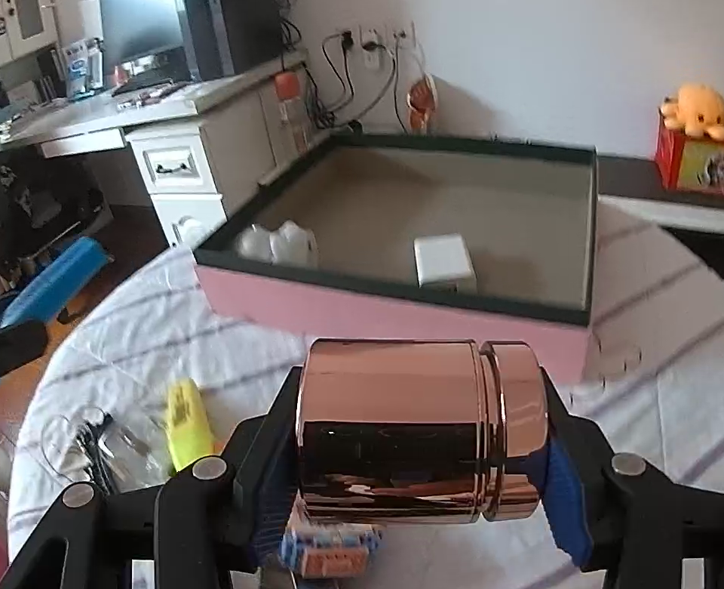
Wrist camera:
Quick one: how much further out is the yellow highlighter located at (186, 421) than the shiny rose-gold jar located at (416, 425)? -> With the shiny rose-gold jar located at (416, 425) set to zero depth, the yellow highlighter located at (186, 421) sits at 15.5 cm.
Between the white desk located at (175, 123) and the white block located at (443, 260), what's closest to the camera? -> Of the two, the white desk located at (175, 123) and the white block located at (443, 260), the one nearest the camera is the white block.
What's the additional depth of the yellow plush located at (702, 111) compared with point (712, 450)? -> How much farther the yellow plush located at (702, 111) is than point (712, 450) from the camera: 64.3 cm.
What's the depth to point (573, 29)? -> The depth of point (573, 29) is 100.9 cm.
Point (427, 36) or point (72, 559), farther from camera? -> From the camera's viewpoint, the farther of point (427, 36) and point (72, 559) is point (427, 36).
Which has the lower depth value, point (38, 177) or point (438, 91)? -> Of point (38, 177) and point (438, 91), the one in front from the camera's view is point (438, 91).
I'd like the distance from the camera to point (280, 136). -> In this image, the depth of point (280, 136) is roughly 128.3 cm.
